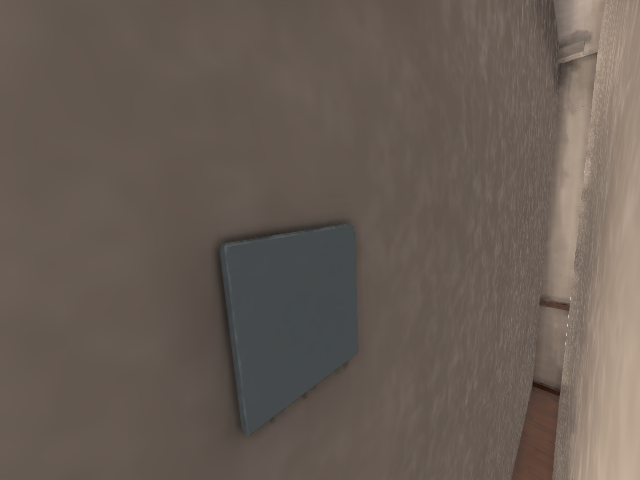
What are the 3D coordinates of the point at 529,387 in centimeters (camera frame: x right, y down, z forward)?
(193.4, 136.2, 223.0)

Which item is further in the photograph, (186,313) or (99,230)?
(186,313)

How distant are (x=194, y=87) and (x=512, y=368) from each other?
1786 mm

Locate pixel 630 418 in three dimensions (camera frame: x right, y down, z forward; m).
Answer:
(0.173, 0.100, 0.135)

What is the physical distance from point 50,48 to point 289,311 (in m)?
0.200

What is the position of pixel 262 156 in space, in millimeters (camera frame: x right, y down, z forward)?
(-45, -65, 187)

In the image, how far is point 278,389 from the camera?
0.663ft

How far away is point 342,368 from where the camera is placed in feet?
0.906

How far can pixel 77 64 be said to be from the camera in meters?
0.116

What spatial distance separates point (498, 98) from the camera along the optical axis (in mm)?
672

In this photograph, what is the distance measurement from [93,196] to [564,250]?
3095 millimetres

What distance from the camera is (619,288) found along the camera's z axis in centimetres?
19.8

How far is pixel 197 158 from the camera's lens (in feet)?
0.510

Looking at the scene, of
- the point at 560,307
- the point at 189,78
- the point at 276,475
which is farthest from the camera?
the point at 560,307

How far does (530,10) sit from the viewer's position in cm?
90.1

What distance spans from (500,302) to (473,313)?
37.7 cm

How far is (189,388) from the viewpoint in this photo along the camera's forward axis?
16.2 centimetres

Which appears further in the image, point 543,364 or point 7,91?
point 543,364

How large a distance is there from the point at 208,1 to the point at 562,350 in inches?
133.82

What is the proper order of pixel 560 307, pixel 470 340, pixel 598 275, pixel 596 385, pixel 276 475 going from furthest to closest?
pixel 560 307 > pixel 470 340 > pixel 598 275 > pixel 596 385 > pixel 276 475

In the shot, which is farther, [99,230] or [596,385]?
[596,385]

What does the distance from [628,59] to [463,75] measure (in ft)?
0.769

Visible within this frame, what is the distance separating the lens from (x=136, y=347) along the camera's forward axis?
5.53 inches
